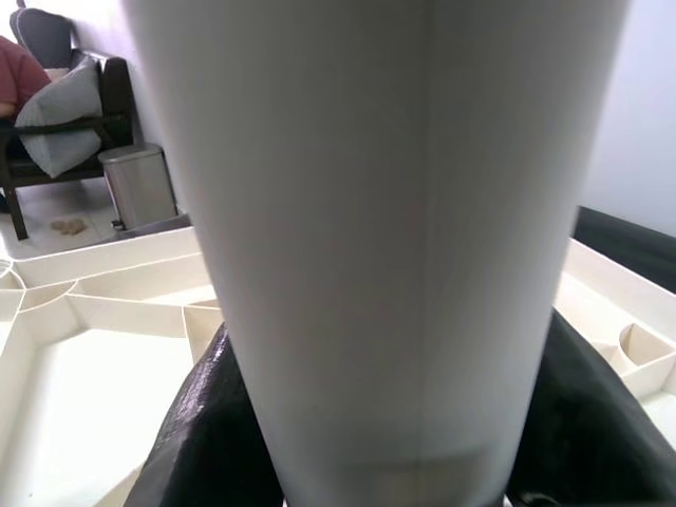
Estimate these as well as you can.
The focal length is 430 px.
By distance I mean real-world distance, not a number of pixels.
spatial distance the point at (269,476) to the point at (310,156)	49 millimetres
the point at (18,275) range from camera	313 millimetres
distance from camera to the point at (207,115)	42 millimetres
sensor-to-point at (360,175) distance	41 millimetres
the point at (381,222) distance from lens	43 millimetres
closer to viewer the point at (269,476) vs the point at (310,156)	the point at (310,156)
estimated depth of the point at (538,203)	46 millimetres
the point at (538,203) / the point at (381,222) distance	17 millimetres
